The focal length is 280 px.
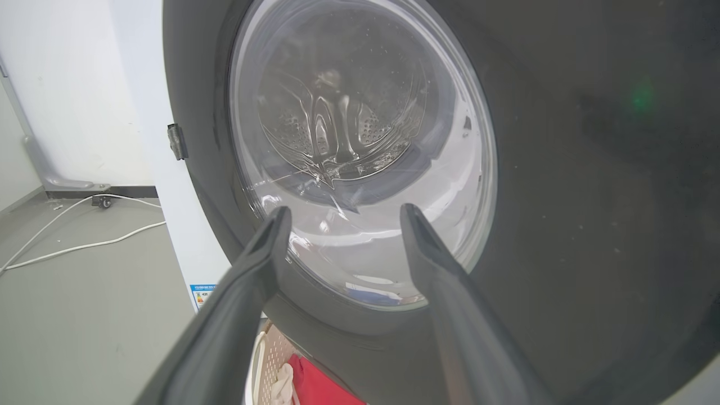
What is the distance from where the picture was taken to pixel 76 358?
20.83 inches

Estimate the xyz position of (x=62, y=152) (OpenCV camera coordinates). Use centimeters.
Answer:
(-101.8, -14.7, 90.0)

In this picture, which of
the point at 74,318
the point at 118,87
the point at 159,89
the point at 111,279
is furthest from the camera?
the point at 118,87

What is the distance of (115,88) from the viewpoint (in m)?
0.841

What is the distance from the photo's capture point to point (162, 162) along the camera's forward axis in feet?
1.325

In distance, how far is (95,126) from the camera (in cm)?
88.4

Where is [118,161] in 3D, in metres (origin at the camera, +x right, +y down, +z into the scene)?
(-0.853, -0.118, 0.957)

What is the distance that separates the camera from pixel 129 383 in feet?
1.647

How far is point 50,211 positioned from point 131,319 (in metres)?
0.679

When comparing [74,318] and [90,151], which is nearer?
[74,318]

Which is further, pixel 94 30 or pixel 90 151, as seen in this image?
pixel 90 151

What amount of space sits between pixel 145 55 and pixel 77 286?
0.709m

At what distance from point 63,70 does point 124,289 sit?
0.696m

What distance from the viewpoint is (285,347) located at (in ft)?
1.681

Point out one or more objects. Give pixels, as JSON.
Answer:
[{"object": "washing machine door", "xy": [562, 169]}, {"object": "white cable", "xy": [88, 246]}]

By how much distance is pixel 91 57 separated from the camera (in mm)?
786

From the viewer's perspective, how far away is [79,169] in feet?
3.084

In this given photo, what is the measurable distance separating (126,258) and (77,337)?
0.827 ft
